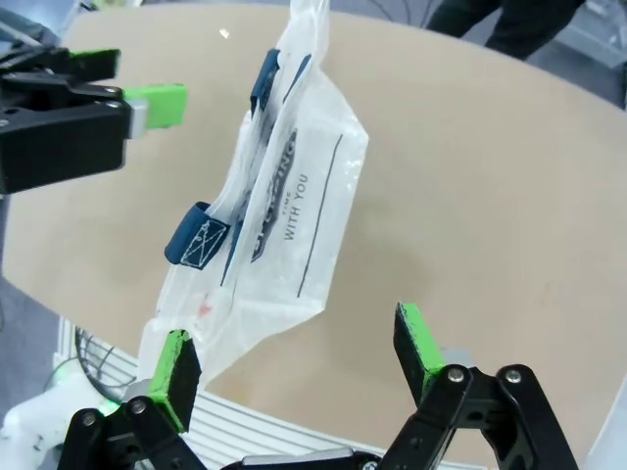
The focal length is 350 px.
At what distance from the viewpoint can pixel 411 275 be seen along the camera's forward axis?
0.45m

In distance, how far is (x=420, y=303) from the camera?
44.7 cm

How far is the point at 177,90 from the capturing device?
15.0 centimetres

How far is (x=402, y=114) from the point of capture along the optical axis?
0.45 m

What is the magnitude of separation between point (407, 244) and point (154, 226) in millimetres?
370

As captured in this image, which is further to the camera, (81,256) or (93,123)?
(81,256)

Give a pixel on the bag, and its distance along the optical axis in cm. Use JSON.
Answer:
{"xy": [294, 186], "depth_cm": 47.2}

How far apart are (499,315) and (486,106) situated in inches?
11.58

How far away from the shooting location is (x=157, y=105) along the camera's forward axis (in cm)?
14.5

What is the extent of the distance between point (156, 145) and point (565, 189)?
62.6cm

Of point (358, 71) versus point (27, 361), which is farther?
point (27, 361)

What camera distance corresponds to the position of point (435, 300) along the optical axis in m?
0.45

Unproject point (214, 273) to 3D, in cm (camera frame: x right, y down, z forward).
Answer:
(-6.9, 2.2, 23.8)

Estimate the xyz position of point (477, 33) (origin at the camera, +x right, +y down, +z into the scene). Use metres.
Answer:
(0.749, -0.955, 1.298)

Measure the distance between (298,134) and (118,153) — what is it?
368 millimetres

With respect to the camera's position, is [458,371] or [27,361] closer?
[458,371]

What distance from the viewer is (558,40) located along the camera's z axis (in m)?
1.25

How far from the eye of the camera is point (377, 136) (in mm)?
458
